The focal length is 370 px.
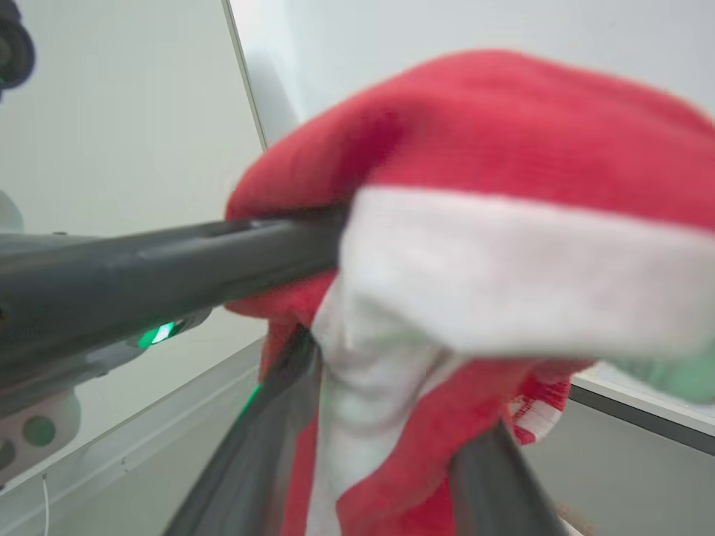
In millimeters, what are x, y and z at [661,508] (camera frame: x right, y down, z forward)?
(442, 349, 456)

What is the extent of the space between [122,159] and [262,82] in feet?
1.473

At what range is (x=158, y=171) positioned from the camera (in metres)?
0.691

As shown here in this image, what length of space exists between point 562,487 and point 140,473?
789mm

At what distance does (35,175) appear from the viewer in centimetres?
57.9

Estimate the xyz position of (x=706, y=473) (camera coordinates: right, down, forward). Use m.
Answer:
(0.535, 0.312, 0.478)

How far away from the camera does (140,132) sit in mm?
671

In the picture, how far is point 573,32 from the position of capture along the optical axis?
0.455 meters

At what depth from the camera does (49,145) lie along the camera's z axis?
587 millimetres

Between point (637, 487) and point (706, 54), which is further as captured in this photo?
point (637, 487)

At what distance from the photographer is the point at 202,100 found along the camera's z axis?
721 mm

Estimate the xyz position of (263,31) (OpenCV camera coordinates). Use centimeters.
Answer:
(-22.1, -55.4, 89.1)

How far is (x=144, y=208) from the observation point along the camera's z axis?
695 mm

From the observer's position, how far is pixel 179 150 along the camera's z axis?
707 mm

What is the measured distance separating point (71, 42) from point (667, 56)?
829mm

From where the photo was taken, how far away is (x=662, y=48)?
1.286ft

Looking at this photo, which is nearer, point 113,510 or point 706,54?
point 706,54

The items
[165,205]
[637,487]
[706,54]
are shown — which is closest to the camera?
[706,54]

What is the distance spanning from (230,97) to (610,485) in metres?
0.970

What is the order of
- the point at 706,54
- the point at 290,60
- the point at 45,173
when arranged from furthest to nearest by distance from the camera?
the point at 290,60 > the point at 45,173 > the point at 706,54

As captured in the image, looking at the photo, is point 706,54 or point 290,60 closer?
point 706,54

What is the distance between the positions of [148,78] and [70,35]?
11.8cm

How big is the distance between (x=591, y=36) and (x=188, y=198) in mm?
695
